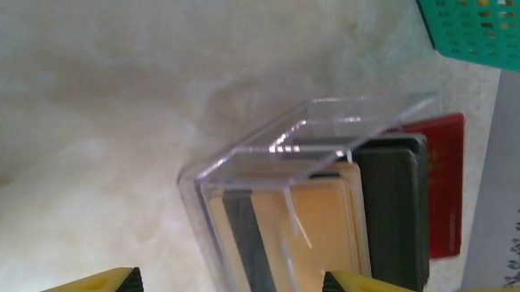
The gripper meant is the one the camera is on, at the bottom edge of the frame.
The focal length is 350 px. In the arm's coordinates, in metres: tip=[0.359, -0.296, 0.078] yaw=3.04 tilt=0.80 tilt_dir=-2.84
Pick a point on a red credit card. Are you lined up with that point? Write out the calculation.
Red credit card: pixel (444, 131)
Going straight down, the gripper lands at: (127, 226)
Gap right in the image ~ 0.127 m
Gap up in the image ~ 0.034 m
Image right, in the arm's axes = (cos(yaw), sin(yaw)) = (cos(3.04), sin(3.04)) = (-0.995, 0.101)
Image up, in the arm's axes = (-sin(yaw), cos(yaw)) = (-0.101, -0.995)
Move = gap right * image right + gap up * image up = 0.127 * (-0.995, 0.101) + 0.034 * (-0.101, -0.995) = (-0.130, -0.021) m
Goal = tip + move = (0.359, -0.296) + (-0.130, -0.021) = (0.229, -0.317) m
Distance to move = sqrt((-0.130)**2 + (-0.021)**2) = 0.132 m
Lined up (within 0.02 m)? 0.132 >= 0.02, so no
